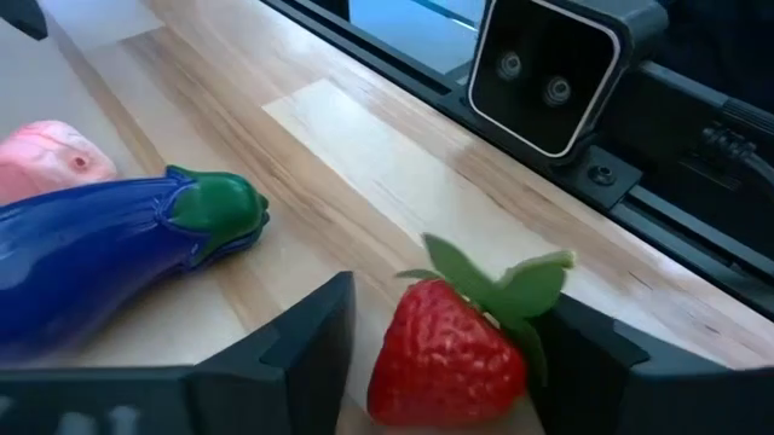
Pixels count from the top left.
Q: If this photo were turned upside down, would the eggplant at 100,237 show up to the left or right of the red toy strawberry at 450,370?
A: Right.
Q: Compared with the spot now at the image centre, does the eggplant slip out of the picture later or earlier when the camera turns right?
A: Earlier.
